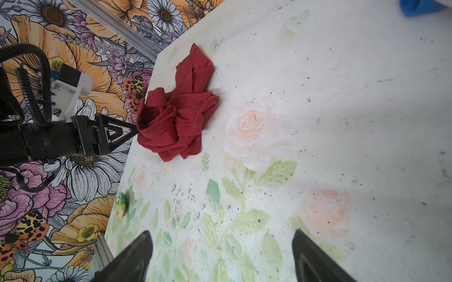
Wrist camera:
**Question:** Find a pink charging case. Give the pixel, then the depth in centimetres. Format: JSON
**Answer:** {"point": null, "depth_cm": null}

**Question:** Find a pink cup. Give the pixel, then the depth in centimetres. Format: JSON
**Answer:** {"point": null, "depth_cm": null}

